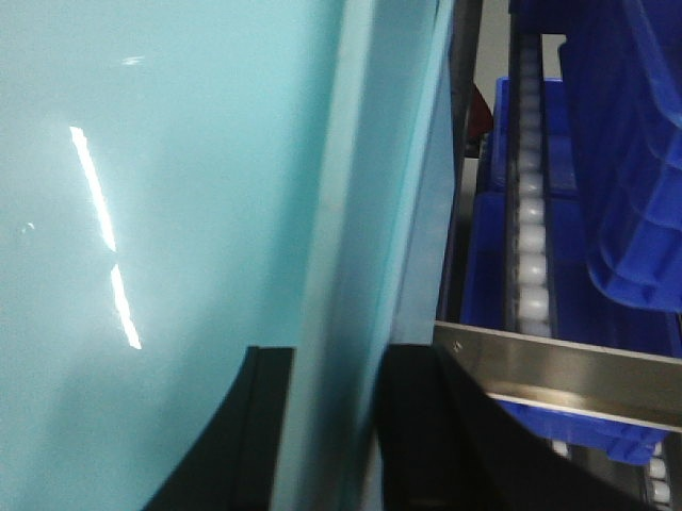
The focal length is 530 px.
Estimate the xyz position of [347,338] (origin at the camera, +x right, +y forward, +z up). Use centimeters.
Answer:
(0.1, 9.2, -1.7)

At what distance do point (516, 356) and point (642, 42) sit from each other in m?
0.253

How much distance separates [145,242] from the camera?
0.197m

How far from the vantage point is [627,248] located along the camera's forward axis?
15.31 inches

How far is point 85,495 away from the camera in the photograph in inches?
7.27

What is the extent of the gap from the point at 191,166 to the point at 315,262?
128 millimetres

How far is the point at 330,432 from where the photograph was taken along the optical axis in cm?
8.7

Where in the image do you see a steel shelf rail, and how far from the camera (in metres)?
(559, 373), 0.421 metres

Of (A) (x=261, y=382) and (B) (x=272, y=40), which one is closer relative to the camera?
(A) (x=261, y=382)

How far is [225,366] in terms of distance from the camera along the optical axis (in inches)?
7.36

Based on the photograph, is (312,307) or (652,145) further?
(652,145)

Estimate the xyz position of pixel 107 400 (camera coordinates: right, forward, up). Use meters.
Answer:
(-0.084, 0.190, -0.058)

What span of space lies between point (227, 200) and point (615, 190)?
0.330 metres

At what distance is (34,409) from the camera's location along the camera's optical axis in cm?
19.5

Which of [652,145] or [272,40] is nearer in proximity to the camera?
[272,40]

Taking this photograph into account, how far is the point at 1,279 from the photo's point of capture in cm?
20.5

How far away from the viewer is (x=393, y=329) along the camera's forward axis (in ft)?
0.391

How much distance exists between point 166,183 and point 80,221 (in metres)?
0.036
